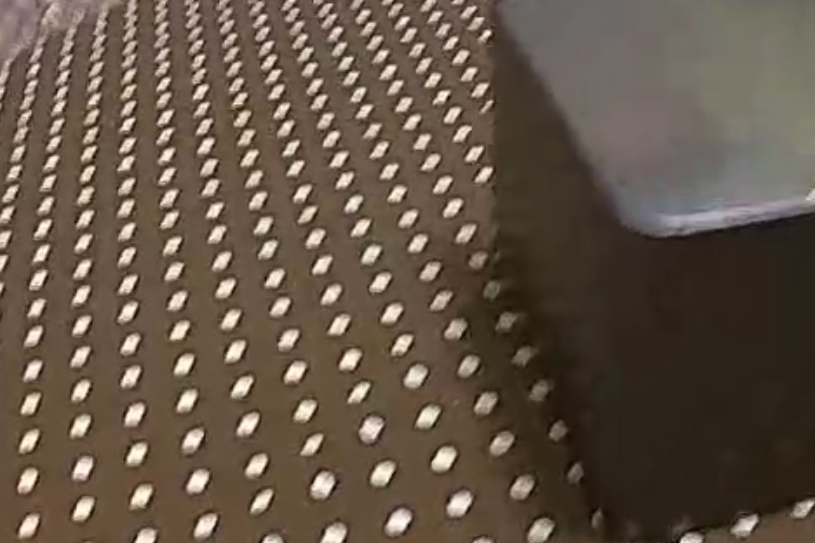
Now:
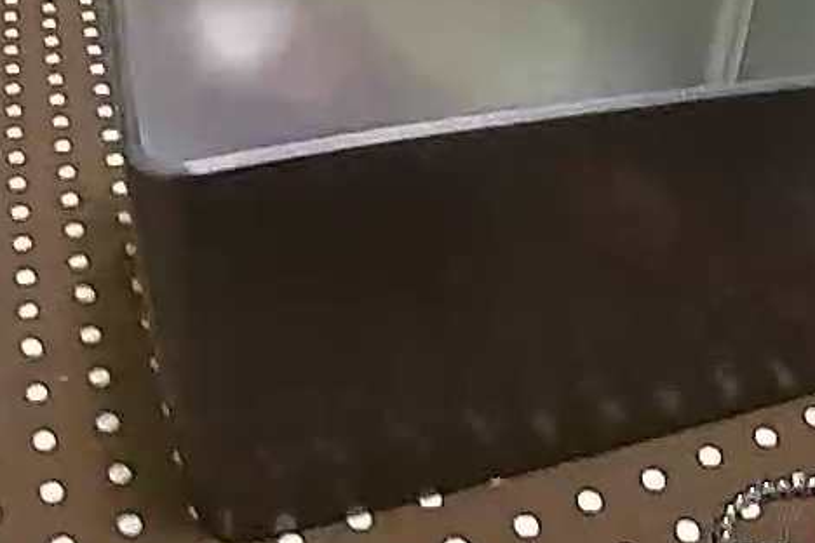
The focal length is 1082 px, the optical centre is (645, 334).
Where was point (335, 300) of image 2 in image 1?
[765, 338]
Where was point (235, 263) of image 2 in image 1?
[697, 307]
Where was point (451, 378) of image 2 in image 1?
out of view
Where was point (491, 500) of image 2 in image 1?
out of view
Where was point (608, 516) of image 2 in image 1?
out of view
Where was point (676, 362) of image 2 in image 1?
out of view
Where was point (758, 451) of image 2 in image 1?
out of view
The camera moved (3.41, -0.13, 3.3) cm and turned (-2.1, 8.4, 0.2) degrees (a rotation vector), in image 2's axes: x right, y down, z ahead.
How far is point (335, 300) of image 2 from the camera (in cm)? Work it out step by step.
In image 1: (765, 338)
Lens distortion: too large to triangulate
Depth ~ 13.5 cm
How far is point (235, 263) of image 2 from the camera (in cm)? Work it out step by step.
In image 1: (697, 307)
Lens distortion: too large to triangulate
Depth ~ 12.4 cm
